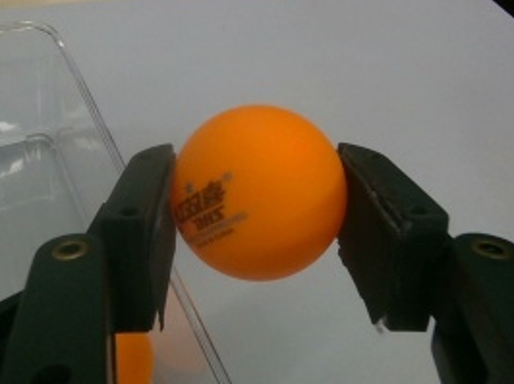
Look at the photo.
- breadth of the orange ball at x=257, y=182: 3.5 cm
